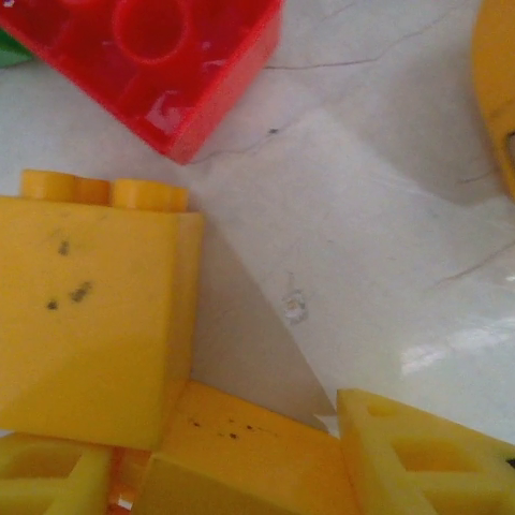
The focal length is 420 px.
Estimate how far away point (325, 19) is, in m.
0.087
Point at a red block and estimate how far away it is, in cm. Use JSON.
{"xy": [167, 64], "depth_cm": 7.0}
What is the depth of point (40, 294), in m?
0.066
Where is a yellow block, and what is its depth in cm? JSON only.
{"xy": [87, 289], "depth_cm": 6.5}
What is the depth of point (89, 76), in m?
0.070
